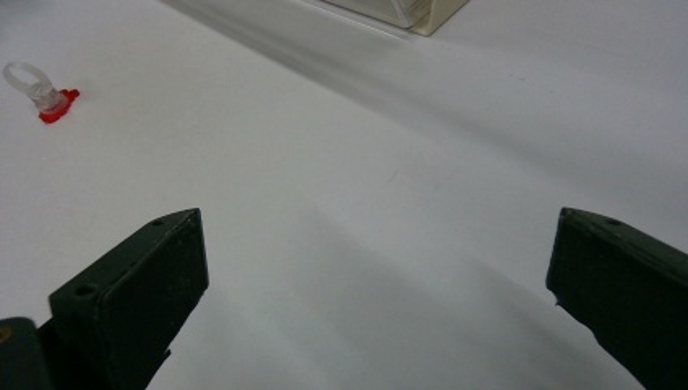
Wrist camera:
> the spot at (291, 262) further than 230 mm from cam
nope
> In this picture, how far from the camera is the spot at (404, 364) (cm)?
Its depth is about 11.2 cm.
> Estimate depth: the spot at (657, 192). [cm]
12.8 cm from the camera.
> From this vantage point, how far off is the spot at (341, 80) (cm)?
About 19.1 cm.
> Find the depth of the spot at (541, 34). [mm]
Its depth is about 185 mm.
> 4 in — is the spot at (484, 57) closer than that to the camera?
nope
